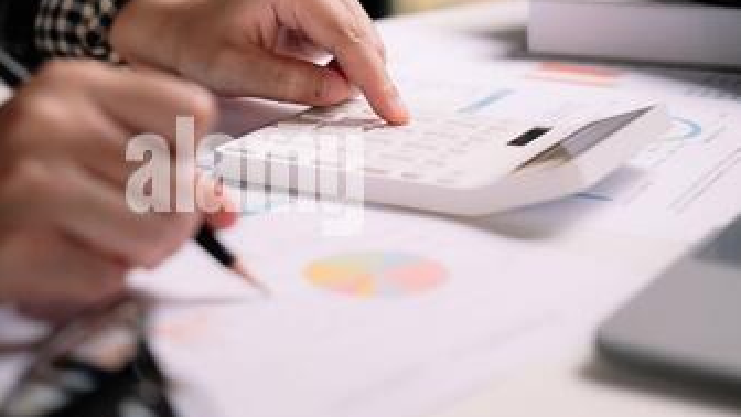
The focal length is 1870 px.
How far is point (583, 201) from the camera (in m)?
0.66
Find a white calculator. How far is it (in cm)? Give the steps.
Location: (448, 148)
Edge pixels: (215, 162), (669, 126)
Span in pixels = √((669 − 215)² + (162 − 126)²) = 455 px
Real span ≈ 16.7 cm
Distance = focal length × real span / span in pixels = 1870 × 16.7 / 455 = 68.6 cm
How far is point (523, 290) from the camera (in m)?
0.59
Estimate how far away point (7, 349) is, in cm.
55.0
